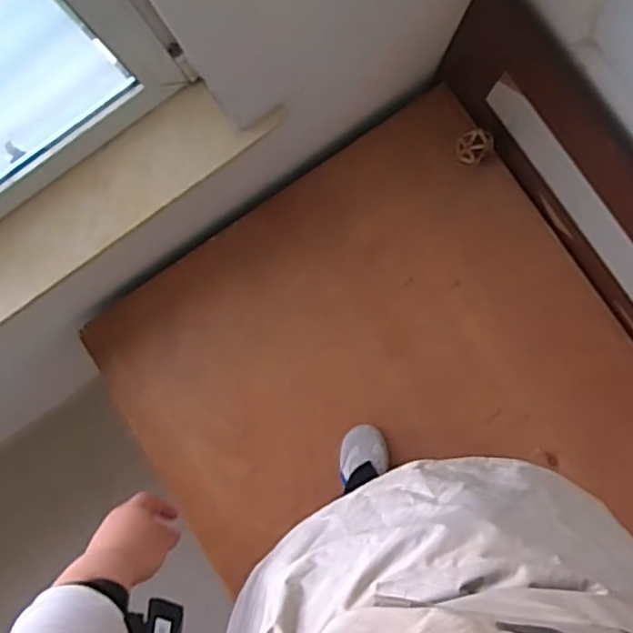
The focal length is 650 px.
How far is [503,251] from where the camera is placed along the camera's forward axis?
1.34 m

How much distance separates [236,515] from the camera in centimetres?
134.4

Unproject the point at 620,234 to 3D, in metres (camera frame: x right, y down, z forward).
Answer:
(0.566, -0.153, 1.206)

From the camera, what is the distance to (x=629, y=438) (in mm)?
1275

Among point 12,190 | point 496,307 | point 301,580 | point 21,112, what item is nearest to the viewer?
point 301,580

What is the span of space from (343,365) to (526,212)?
496 mm

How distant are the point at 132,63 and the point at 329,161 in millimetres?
539

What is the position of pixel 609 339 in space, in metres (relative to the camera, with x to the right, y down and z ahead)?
(0.588, 0.046, 1.299)

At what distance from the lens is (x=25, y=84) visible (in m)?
1.20

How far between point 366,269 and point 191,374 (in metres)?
0.44

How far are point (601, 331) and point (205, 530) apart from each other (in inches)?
35.43

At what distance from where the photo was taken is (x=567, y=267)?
51.61 inches

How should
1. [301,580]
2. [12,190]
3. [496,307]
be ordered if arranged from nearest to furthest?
[301,580] < [12,190] < [496,307]

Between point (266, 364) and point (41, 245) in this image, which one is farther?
point (266, 364)

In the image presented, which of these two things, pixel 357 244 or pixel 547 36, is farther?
pixel 357 244

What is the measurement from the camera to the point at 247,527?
4.398 feet

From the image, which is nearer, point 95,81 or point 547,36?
point 547,36

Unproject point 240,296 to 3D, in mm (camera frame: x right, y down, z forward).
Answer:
(-169, -44, 1444)

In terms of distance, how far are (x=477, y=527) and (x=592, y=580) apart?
7.7 centimetres

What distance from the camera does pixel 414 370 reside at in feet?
4.53

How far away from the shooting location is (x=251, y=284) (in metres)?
1.45

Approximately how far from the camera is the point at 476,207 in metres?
1.36

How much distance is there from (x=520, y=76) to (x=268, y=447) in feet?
2.93
